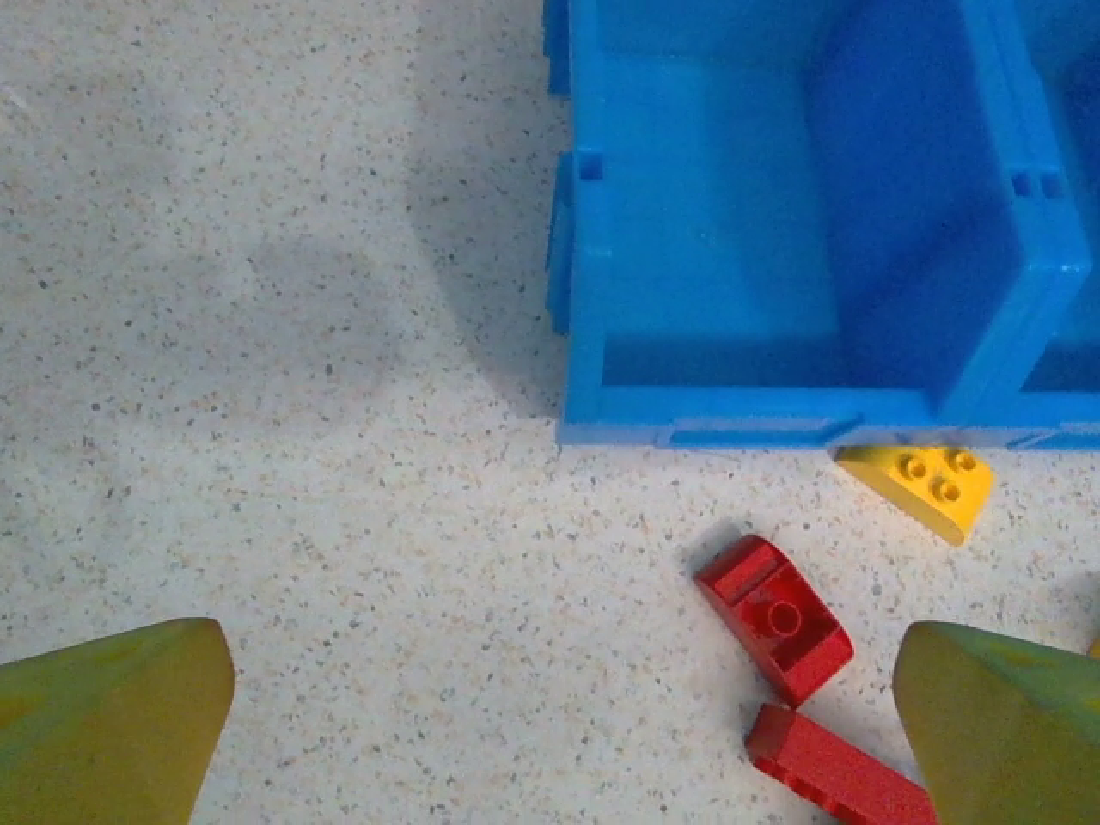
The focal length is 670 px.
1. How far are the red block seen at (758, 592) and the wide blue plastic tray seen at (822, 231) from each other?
18.5 centimetres
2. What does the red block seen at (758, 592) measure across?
3.5 centimetres
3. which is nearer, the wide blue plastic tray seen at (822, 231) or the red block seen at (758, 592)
The red block
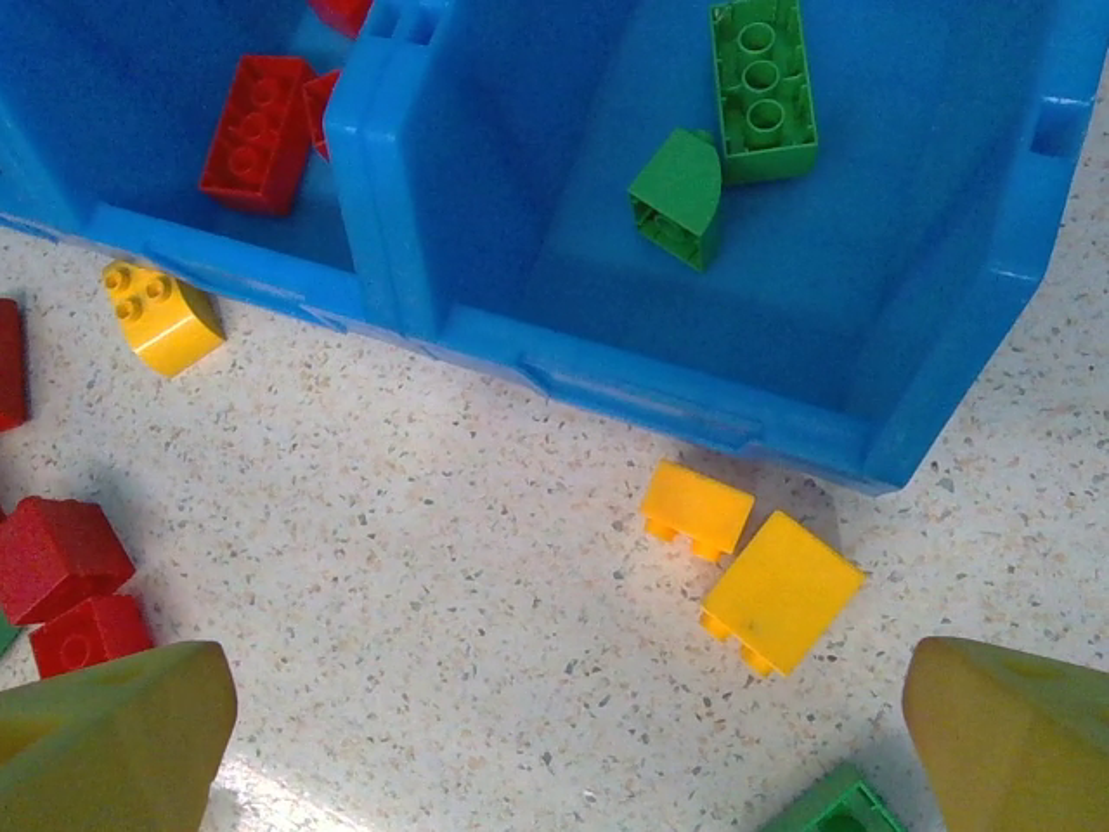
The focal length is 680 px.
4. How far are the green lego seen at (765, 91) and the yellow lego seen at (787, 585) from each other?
16.9 centimetres
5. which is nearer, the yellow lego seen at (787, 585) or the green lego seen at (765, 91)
The yellow lego
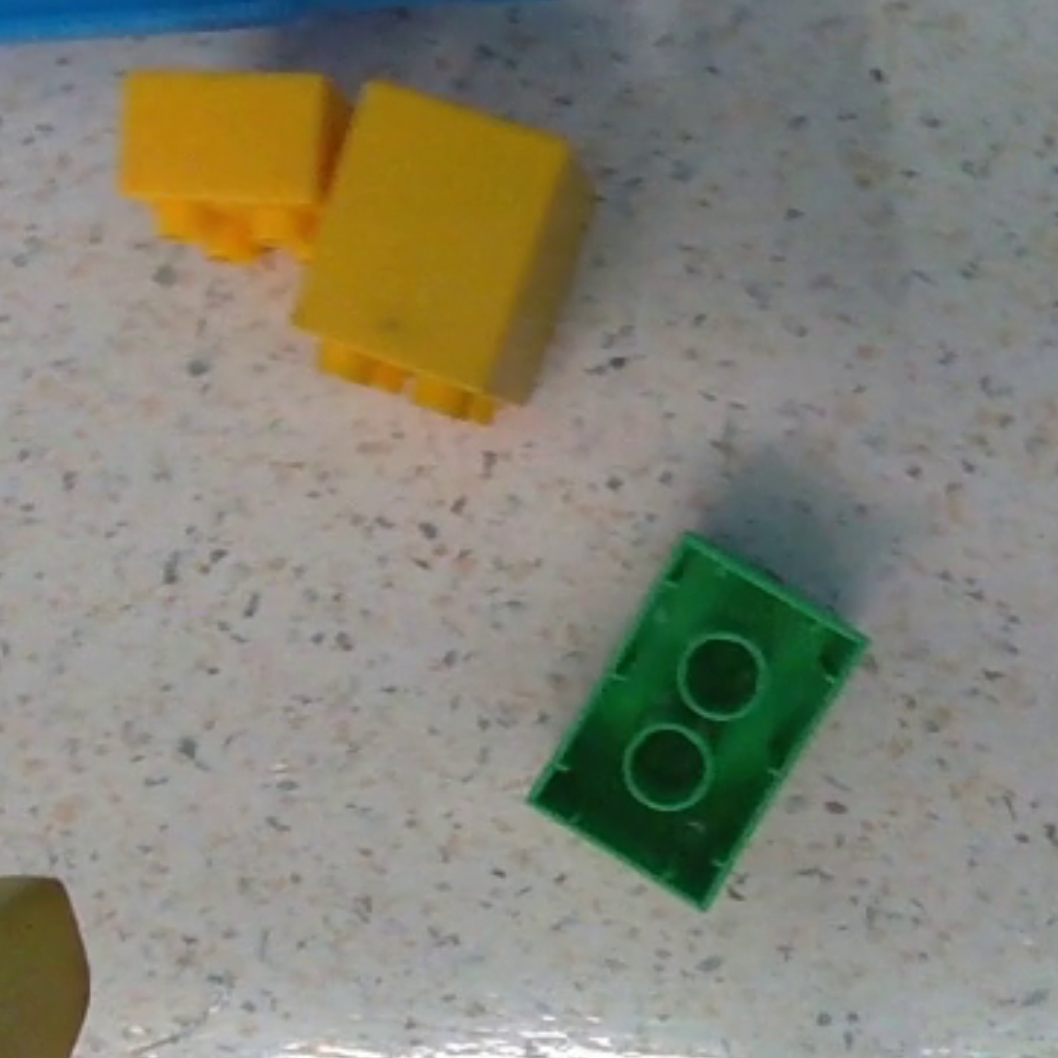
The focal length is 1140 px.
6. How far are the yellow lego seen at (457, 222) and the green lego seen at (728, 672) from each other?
7.9 centimetres
